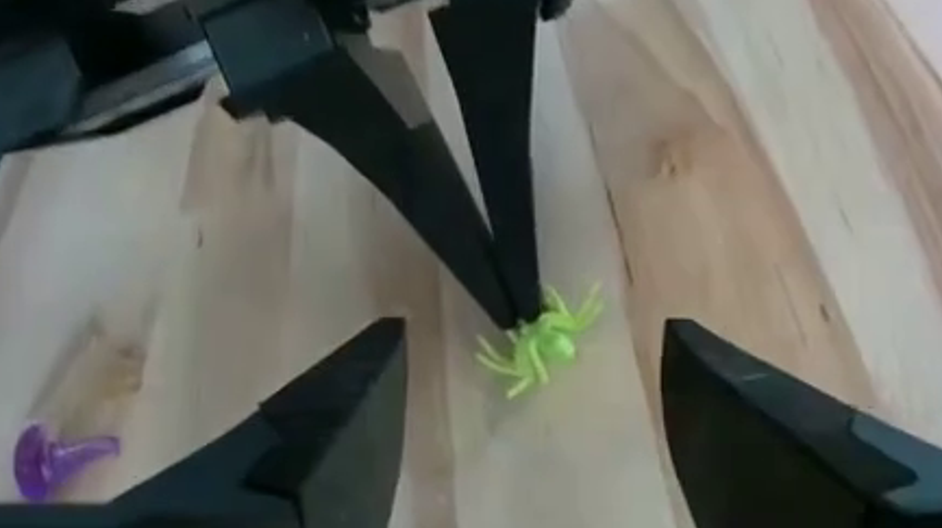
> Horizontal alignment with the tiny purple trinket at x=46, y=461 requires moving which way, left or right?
Left
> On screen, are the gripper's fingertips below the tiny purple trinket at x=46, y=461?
No
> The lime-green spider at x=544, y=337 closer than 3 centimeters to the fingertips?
No
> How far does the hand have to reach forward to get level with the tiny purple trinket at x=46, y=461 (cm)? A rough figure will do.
6 centimeters
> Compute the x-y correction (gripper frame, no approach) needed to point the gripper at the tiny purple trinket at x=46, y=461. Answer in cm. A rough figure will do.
Left by 12 centimeters, down by 6 centimeters
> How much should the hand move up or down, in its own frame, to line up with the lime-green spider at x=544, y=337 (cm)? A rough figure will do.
Down by 2 centimeters
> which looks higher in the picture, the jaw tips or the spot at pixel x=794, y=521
The jaw tips
